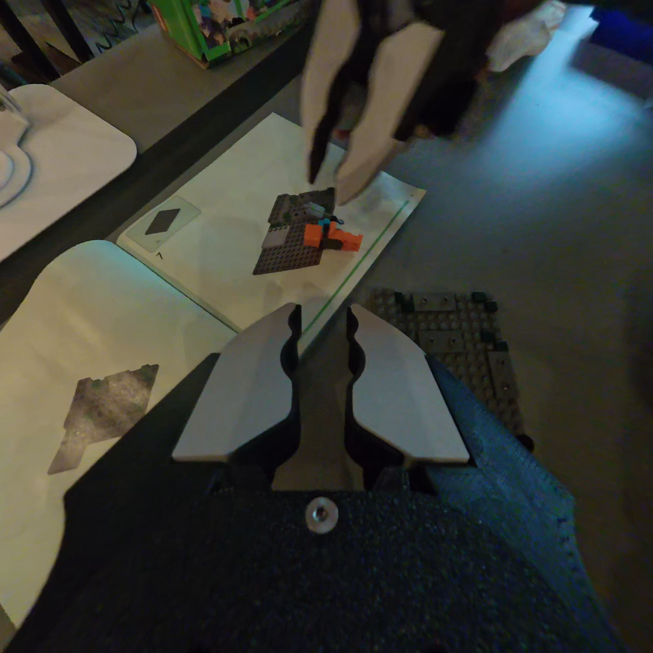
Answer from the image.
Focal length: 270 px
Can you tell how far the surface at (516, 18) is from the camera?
roughly 13.1 cm

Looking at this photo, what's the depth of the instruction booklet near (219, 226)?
roughly 23.0 cm

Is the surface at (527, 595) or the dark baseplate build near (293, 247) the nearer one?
the surface at (527, 595)

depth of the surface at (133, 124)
roughly 26.9 cm

